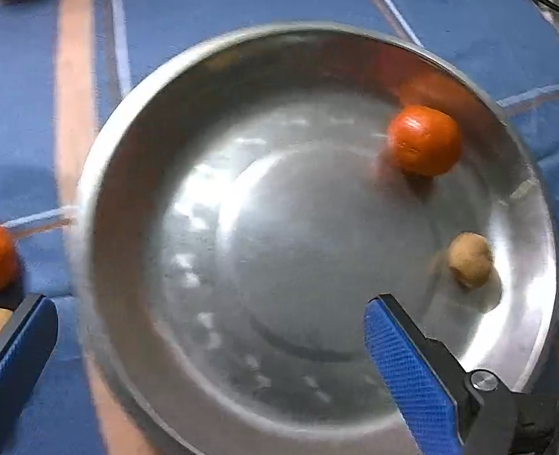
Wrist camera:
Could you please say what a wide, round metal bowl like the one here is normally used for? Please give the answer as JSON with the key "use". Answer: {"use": "holding, mixing or washing things such as food"}
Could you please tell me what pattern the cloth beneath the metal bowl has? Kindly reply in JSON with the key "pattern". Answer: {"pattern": "stripes"}
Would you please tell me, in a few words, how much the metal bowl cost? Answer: Sorry, the photo can't show that.
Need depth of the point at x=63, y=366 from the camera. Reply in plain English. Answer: 15.6 centimeters or so.
